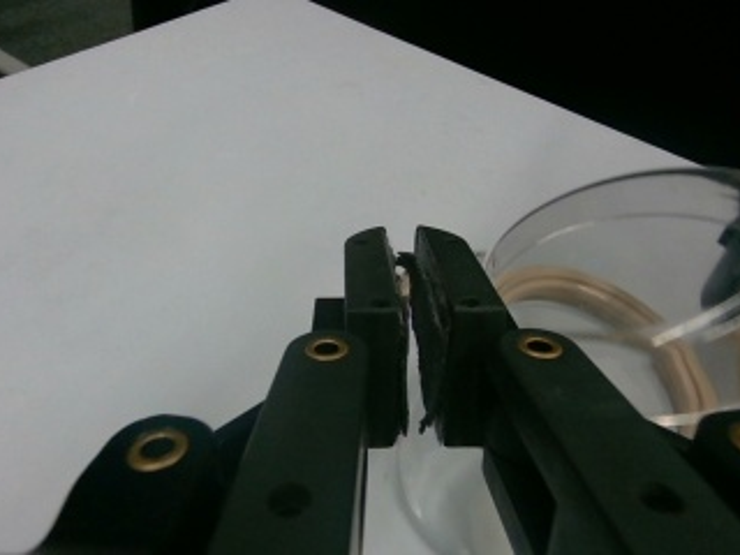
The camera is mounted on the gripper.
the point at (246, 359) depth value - 234 millimetres
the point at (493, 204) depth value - 357 millimetres
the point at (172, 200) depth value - 294 millimetres
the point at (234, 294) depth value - 258 millimetres
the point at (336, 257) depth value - 290 millimetres
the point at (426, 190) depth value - 352 millimetres
